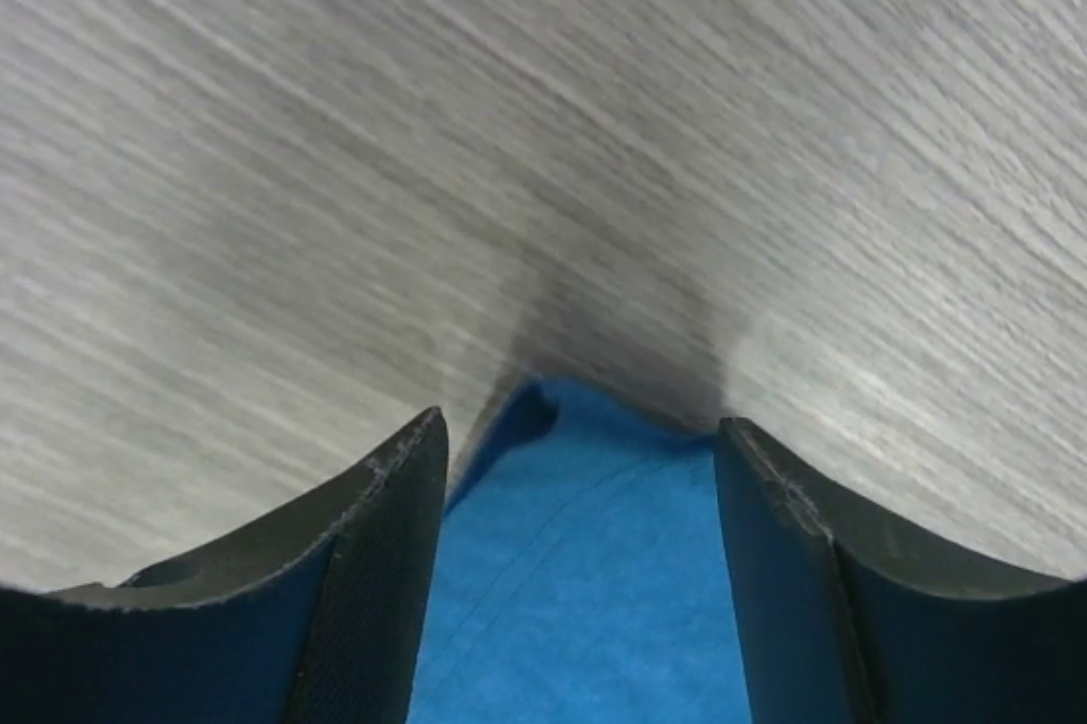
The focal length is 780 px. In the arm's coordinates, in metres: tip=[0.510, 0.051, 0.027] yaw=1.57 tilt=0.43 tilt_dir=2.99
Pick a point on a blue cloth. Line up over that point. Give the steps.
Blue cloth: at (578, 677)
Spot straight below the gripper: (584, 405)
Offset right in the image ≈ -0.002 m
Offset up in the image ≈ -0.084 m
Image right, in the arm's axes = (cos(yaw), sin(yaw)) = (cos(1.57), sin(1.57)) = (0.001, 1.000)
Image up, in the arm's axes = (-sin(yaw), cos(yaw)) = (-1.000, 0.001)
Move = offset right × image right + offset up × image up = -0.002 × (0.001, 1.000) + (-0.084) × (-1.000, 0.001) = (0.084, -0.002) m
New position = tip + move = (0.510, 0.051) + (0.084, -0.002) = (0.594, 0.049) m
Length of the move = √(0.084² + (-0.002)²) = 0.084 m
Lined up before the move (within 0.02 m)? 0.084 ≥ 0.02, so no
